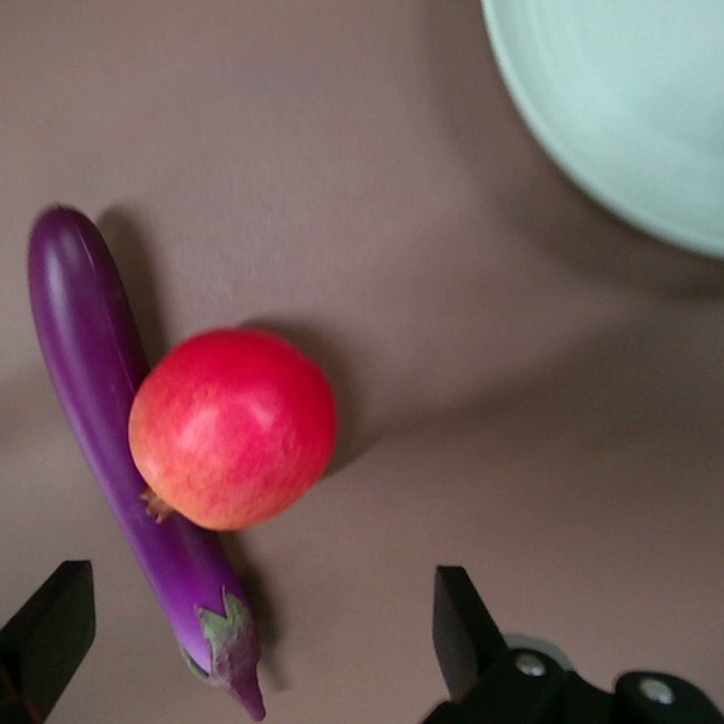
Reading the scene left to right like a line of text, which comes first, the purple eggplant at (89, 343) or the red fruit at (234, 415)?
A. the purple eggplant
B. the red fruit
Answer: A
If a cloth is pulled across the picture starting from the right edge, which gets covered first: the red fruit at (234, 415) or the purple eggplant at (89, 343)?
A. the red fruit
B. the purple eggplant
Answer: A
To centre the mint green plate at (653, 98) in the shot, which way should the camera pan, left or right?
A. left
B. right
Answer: B
